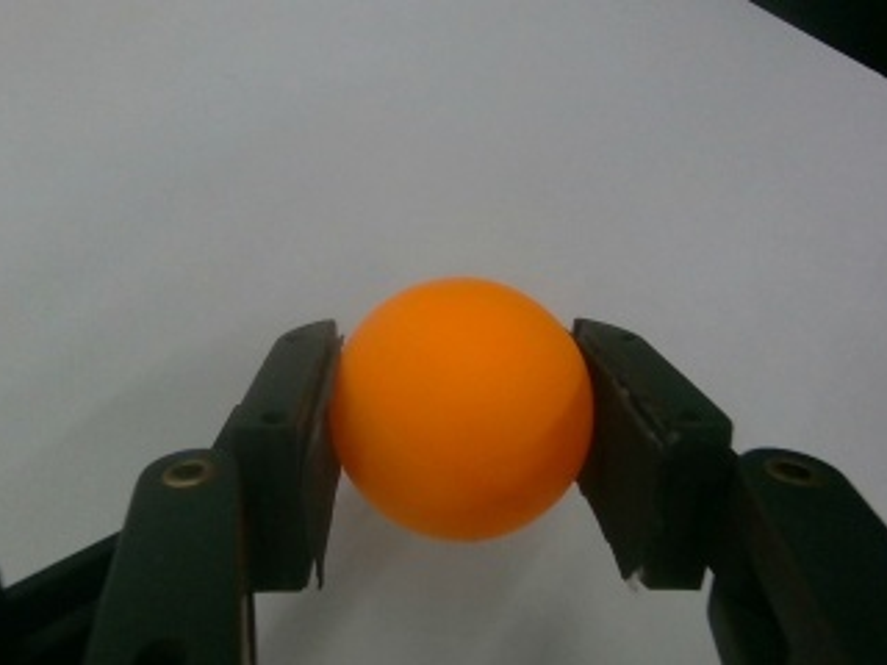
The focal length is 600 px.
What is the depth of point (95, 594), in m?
0.064
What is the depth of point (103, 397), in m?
0.135
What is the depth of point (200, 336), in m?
0.147
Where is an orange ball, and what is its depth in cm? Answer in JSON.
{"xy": [464, 386], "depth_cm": 6.7}
